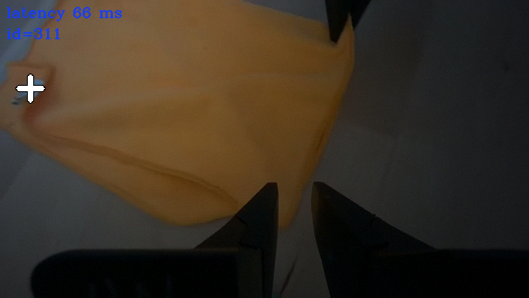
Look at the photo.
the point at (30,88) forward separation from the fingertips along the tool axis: 0.15 meters
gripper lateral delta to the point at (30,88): left by 0.23 meters
